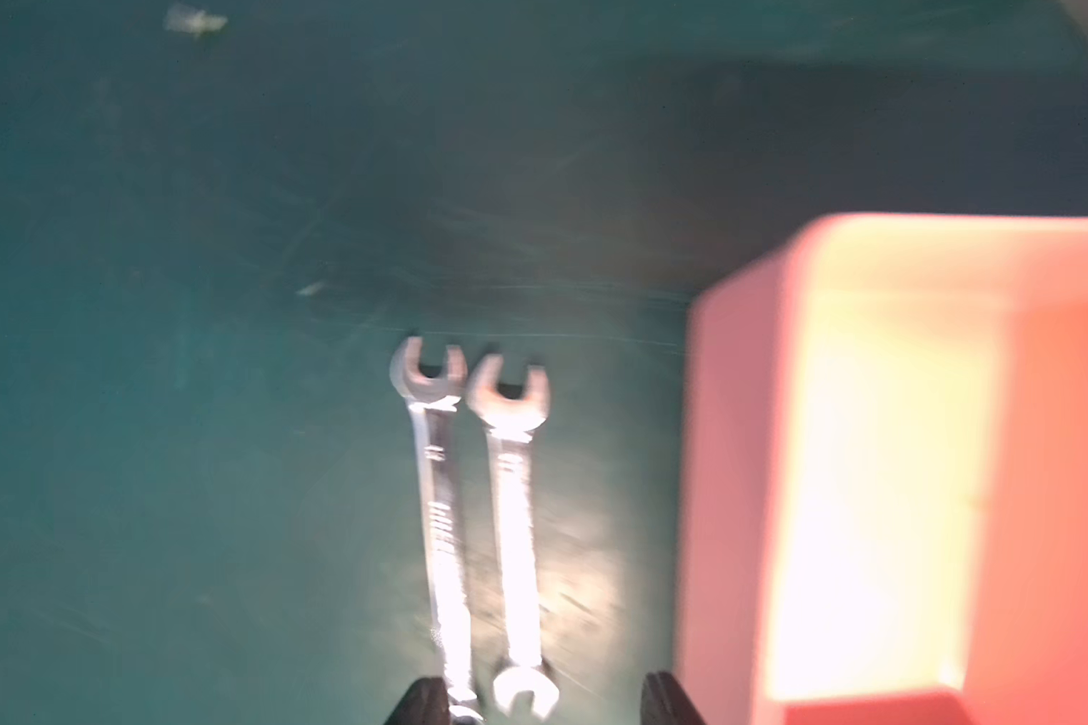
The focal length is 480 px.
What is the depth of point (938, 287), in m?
0.186
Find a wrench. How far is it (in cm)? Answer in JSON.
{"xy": [511, 417], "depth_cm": 19.2}
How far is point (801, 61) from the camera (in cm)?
17.8
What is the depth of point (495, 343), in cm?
18.8
